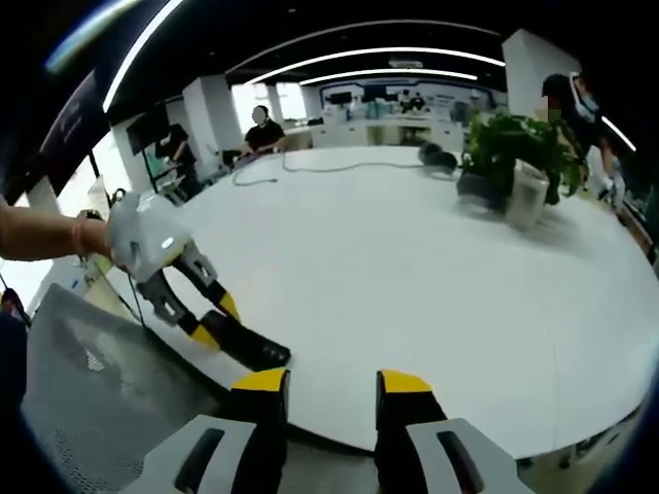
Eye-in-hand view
- Which is further into the scene, the surface at [373, 318] or the surface at [327, 236]?
- the surface at [327, 236]
- Compare the depth of the surface at [217, 241] and the surface at [178, 352]; which is closer to the camera?
- the surface at [178, 352]
- How much farther into the scene does the surface at [405, 311] lie than the surface at [350, 435]? Use millimetres.
- 97 millimetres
- Please estimate how far the surface at [350, 435] lies from the surface at [238, 359]. Use millimetres.
- 153 millimetres
- Need depth of the surface at [238, 359] from the camera. Use millimetres.
- 225 millimetres
